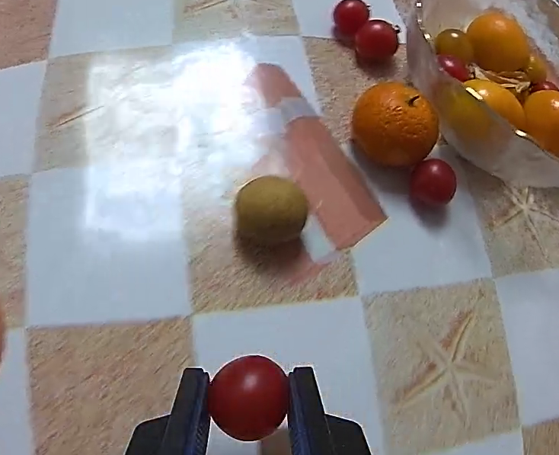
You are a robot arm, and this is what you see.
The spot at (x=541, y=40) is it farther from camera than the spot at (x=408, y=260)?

yes

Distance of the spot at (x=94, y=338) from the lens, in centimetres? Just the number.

15.7

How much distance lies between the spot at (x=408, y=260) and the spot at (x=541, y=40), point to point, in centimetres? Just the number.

16.2

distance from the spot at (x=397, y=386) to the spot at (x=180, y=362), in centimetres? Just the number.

8.1

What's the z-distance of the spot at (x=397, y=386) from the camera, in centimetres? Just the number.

16.5

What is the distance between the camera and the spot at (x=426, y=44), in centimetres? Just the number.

17.7

